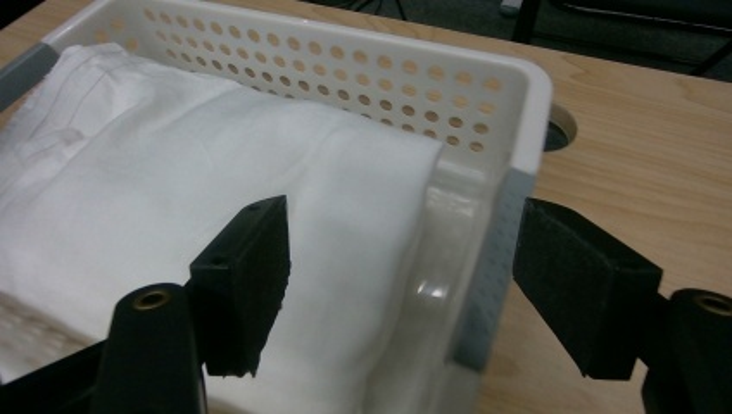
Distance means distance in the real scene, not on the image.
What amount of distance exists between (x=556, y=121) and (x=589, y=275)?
0.780 ft

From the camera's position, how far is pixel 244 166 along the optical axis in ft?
0.585

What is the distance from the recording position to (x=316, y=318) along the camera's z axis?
145 mm

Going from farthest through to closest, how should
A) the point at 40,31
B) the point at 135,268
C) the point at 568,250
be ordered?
the point at 40,31, the point at 135,268, the point at 568,250

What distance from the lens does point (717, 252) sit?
205 mm

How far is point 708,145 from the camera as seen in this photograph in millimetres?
241

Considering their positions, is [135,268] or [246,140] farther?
[246,140]

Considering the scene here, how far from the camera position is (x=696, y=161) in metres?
0.236

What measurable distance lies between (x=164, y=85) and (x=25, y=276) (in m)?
0.118

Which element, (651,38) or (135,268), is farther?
(651,38)

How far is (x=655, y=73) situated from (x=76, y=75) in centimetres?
39.1

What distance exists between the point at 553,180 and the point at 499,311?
151 millimetres

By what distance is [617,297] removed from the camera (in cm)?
6.6

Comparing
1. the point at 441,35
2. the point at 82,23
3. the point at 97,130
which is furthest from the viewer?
the point at 441,35

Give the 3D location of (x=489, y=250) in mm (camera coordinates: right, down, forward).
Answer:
(43, 16, 131)

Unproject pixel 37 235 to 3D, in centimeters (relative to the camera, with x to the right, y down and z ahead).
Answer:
(-14.6, 1.3, 16.6)

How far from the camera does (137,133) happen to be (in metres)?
0.193

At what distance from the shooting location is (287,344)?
0.463 feet

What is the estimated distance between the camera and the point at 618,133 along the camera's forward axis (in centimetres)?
25.3

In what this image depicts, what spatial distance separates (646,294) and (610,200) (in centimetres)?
19.2

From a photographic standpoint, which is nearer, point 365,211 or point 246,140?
point 365,211

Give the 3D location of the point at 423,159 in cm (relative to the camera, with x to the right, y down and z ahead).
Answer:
(2.7, -2.1, 17.1)

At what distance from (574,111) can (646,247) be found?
0.109 meters
